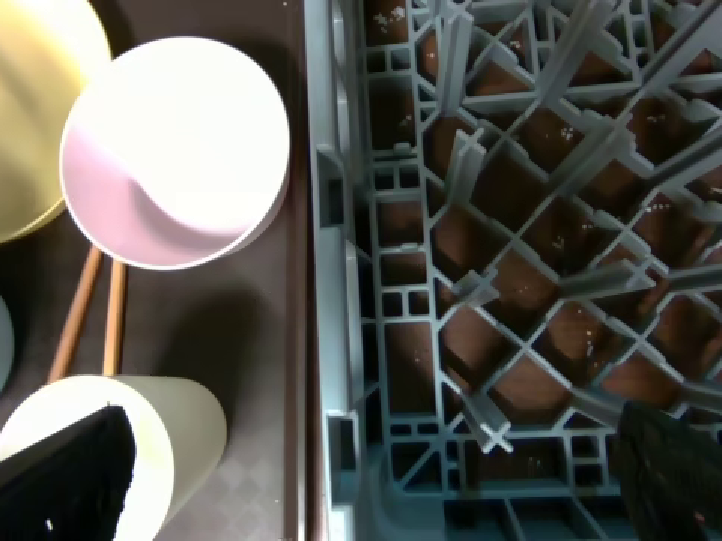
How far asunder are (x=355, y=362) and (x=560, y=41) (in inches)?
6.48

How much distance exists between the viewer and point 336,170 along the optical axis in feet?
0.60

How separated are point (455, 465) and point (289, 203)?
0.535ft

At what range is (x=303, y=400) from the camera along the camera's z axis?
0.852ft

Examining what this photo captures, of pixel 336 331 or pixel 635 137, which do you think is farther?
pixel 635 137

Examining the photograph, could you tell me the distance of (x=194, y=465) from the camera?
209mm

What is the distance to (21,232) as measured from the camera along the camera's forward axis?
0.28 meters

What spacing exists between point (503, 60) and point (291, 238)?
0.493 feet

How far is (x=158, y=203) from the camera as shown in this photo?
0.929ft

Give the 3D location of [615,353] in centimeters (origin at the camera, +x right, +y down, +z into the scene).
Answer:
(12.6, 4.1, 23.9)

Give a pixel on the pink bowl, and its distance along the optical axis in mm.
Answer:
(175, 151), 283 mm

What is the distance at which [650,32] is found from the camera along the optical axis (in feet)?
0.82

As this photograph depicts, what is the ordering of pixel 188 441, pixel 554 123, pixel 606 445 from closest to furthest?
pixel 188 441, pixel 606 445, pixel 554 123

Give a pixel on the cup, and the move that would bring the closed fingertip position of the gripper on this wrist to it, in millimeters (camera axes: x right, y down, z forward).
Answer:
(193,432), offset (-73, 36, 117)

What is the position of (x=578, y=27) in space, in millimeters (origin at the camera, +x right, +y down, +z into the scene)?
(87, -97, 193)

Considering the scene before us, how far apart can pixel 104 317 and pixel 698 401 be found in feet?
1.01

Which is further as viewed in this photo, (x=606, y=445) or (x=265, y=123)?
(x=265, y=123)

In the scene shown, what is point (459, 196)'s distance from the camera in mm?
238

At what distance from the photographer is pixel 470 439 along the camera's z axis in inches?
9.46
